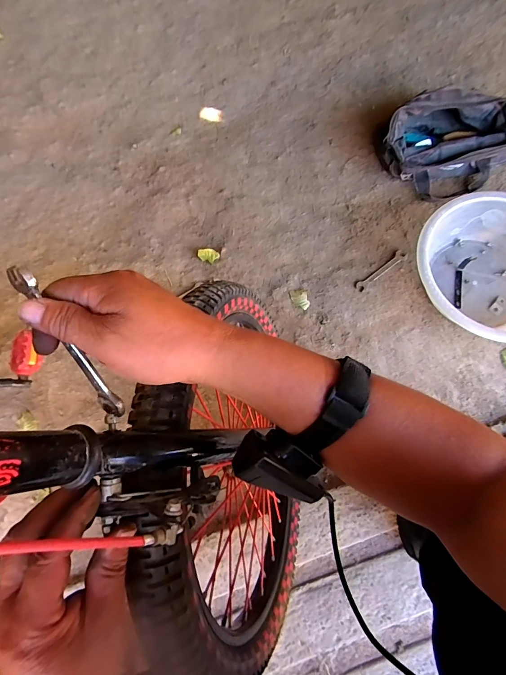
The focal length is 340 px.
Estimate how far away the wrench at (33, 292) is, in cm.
23.3
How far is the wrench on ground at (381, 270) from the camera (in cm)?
84.4
